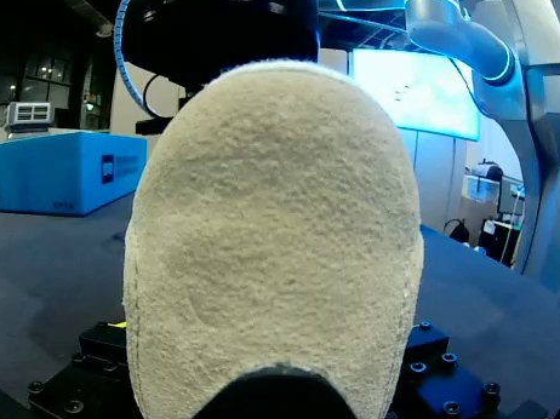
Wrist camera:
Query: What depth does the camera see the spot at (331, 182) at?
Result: 0.05 m
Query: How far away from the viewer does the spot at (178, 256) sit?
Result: 0.05 m
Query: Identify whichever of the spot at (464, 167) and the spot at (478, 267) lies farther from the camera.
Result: the spot at (464, 167)
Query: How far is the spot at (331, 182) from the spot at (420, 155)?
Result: 2.64 m
